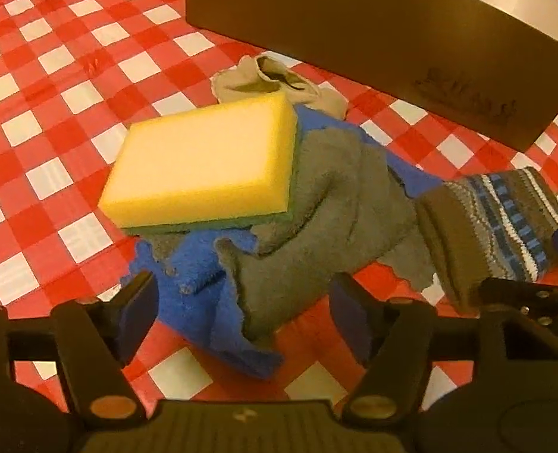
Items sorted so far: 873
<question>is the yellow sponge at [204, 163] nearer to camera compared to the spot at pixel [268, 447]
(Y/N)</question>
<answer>N</answer>
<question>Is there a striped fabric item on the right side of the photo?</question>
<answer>Yes, there is.</answer>
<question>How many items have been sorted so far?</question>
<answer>873 items</answer>
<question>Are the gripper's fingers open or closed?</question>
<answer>Open</answer>
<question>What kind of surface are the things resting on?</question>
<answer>A red and white checked tablecloth</answer>
